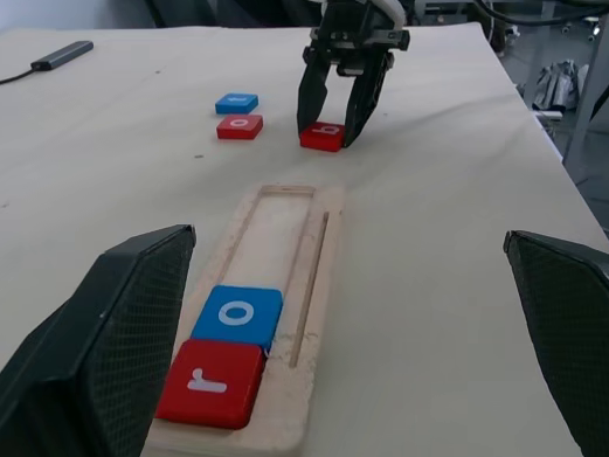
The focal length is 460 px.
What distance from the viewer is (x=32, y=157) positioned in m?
0.370

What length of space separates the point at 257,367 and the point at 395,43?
0.853 ft

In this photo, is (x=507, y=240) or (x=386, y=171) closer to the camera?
(x=507, y=240)

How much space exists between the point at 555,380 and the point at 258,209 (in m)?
0.220

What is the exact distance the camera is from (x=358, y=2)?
1.010 ft

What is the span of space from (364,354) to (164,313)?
0.121m

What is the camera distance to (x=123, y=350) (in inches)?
2.67

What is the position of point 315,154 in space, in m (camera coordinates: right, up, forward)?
(0.008, 0.057, 0.351)

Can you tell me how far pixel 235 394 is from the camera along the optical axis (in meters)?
0.162

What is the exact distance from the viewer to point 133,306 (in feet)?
0.233

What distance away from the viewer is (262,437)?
15.6 cm

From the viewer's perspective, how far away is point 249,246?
25.1 cm

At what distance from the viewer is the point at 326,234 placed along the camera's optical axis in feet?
0.837

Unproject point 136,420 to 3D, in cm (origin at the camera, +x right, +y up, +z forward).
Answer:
(-2.6, -3.0, 7.3)

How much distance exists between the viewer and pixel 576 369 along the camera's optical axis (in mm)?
75

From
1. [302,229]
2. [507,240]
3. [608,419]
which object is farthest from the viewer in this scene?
[302,229]

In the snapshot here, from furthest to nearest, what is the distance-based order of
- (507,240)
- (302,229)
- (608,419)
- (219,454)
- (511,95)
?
1. (511,95)
2. (302,229)
3. (219,454)
4. (507,240)
5. (608,419)

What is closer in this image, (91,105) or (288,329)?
(288,329)

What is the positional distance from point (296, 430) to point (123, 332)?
0.108m

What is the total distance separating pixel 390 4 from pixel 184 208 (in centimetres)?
20.5

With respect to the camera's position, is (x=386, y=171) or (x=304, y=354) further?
(x=386, y=171)

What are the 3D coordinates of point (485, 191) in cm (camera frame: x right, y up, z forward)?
(11.8, 2.4, 29.5)
